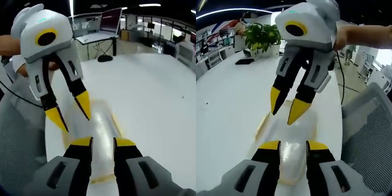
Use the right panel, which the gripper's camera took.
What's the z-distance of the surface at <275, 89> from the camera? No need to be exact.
I'd say 14 centimetres.
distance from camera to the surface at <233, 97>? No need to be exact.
30 centimetres or so.
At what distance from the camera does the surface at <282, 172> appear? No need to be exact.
Depth: 15 centimetres.
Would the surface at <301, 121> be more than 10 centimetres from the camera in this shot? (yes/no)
Yes
